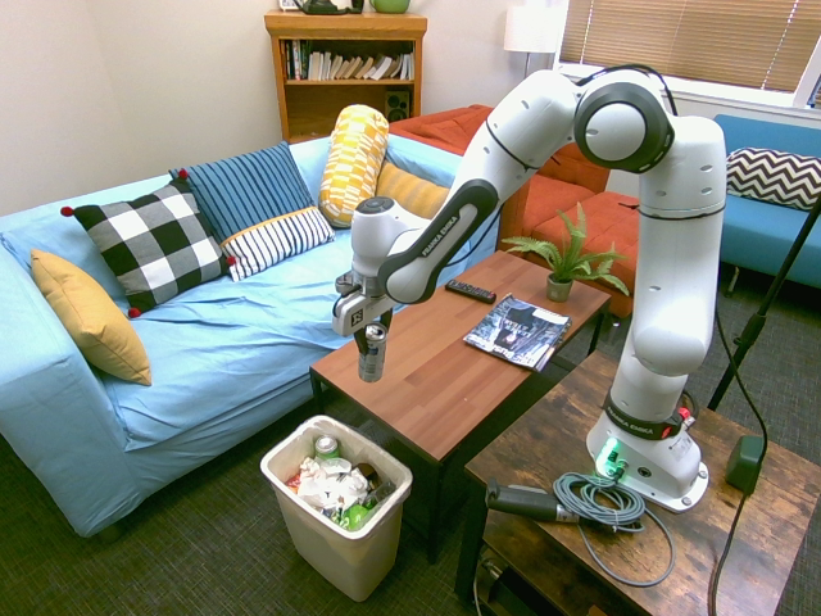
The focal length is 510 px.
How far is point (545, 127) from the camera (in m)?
0.708
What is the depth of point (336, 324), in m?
0.988
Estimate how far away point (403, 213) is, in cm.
90.3
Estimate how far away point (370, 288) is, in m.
0.969
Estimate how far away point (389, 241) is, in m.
0.915
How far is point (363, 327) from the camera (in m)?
1.043
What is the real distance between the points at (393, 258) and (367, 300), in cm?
17.7
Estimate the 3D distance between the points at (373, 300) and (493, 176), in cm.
37.2
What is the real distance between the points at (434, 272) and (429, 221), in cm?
14.2
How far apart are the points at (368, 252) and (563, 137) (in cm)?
37.5
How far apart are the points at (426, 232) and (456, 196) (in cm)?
7.3
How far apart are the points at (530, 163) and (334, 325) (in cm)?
47.4
